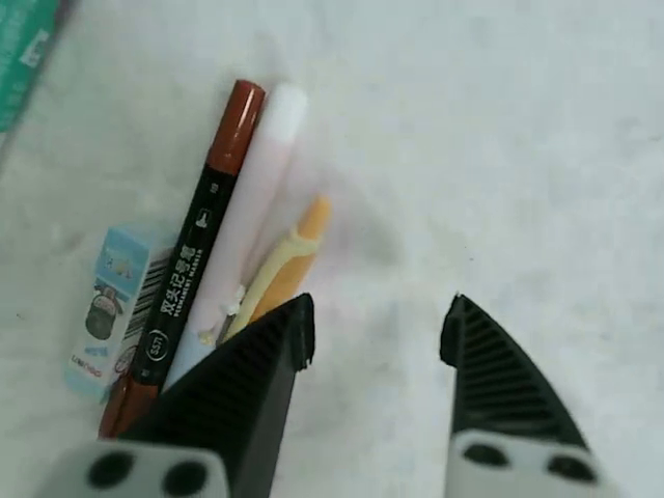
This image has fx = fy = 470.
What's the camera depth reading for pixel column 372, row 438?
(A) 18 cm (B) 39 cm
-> (A) 18 cm
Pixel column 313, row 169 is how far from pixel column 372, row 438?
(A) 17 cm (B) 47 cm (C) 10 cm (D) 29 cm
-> (C) 10 cm
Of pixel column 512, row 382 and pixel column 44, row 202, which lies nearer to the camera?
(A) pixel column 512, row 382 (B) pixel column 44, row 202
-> (A) pixel column 512, row 382
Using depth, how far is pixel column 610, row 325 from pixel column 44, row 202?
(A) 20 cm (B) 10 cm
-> (A) 20 cm
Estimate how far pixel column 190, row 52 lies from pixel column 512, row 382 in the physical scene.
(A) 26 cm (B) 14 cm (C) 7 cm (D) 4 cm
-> (B) 14 cm
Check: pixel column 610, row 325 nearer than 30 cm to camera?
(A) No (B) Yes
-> (B) Yes
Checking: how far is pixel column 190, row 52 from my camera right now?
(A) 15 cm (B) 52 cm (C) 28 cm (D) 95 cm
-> (A) 15 cm
